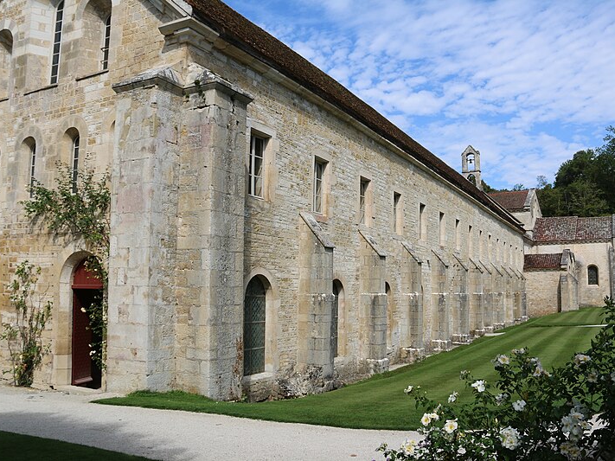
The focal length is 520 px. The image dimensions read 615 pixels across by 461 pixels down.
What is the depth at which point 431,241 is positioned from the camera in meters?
23.0

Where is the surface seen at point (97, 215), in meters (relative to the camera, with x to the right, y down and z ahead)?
(-4.34, -0.30, 10.85)

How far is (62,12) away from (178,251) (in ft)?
23.7

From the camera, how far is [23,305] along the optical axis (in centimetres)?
1207

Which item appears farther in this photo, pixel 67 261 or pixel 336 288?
pixel 336 288

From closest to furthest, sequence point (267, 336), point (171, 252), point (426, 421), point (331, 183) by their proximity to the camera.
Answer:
point (426, 421) → point (171, 252) → point (267, 336) → point (331, 183)

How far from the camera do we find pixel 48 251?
11.8 meters

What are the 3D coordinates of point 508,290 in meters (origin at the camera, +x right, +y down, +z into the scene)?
(13.94, 4.14, 35.68)

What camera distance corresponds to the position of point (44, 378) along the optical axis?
38.2 ft

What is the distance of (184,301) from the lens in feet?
31.5

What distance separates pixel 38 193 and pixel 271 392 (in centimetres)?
683

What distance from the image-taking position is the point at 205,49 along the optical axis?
10.5 m

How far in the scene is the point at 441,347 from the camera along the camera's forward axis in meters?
22.0

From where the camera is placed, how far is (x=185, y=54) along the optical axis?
10175mm

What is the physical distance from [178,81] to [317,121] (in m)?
5.16

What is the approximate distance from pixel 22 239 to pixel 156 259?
502cm

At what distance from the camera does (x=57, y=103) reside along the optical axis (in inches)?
481

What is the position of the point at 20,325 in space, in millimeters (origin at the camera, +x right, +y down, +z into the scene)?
(-6653, 2206, 12209)

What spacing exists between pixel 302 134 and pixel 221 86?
4.12 m

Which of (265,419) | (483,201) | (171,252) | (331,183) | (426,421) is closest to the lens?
(426,421)

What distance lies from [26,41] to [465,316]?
66.7 ft

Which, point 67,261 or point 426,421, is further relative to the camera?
point 67,261
